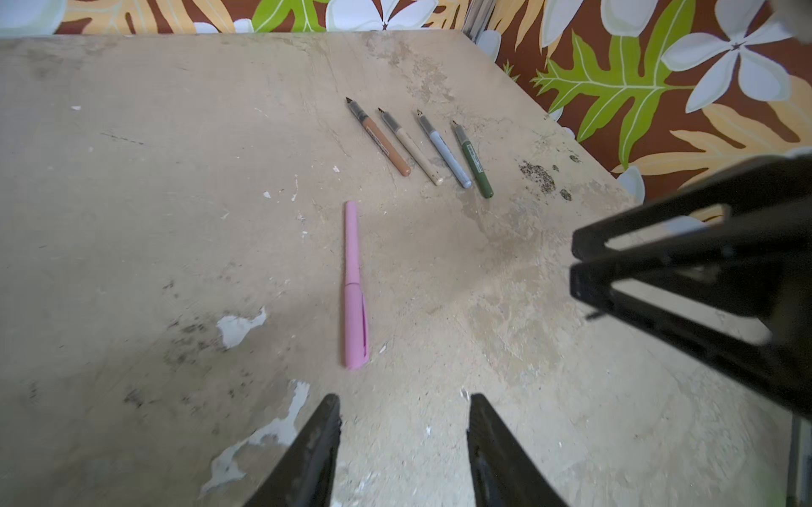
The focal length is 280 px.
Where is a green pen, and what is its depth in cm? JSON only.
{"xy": [463, 140], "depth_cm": 36.6}
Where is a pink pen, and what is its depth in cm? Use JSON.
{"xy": [356, 330], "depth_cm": 20.6}
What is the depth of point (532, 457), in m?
0.209
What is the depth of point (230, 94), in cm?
29.5
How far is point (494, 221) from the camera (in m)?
0.320
